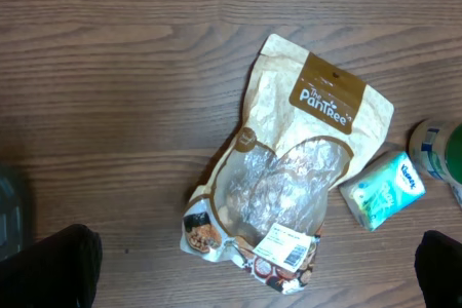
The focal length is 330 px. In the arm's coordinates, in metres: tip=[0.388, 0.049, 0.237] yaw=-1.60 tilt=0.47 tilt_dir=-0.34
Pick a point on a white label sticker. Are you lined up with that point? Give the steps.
White label sticker: pixel (284, 243)
Where the gripper would land: (218, 161)
Offset right in the picture: about 0.061 m
Offset up in the picture: about -0.074 m
Picture right, in the arm's axes = (cos(yaw), sin(yaw)) = (cos(-1.60), sin(-1.60)) = (-0.029, -1.000)
Picture up, in the arm's axes = (-sin(yaw), cos(yaw)) = (1.000, -0.029)
Move = offset right * picture right + offset up * picture up = 0.061 * (-0.029, -1.000) + (-0.074) * (1.000, -0.029) = (-0.076, -0.059) m
Target = tip + move = (0.388, 0.049) + (-0.076, -0.059) = (0.312, -0.010) m
Length of the move = sqrt((-0.076)^2 + (-0.059)^2) = 0.096 m
Lined up (within 0.02 m)? 0.096 >= 0.02, so no
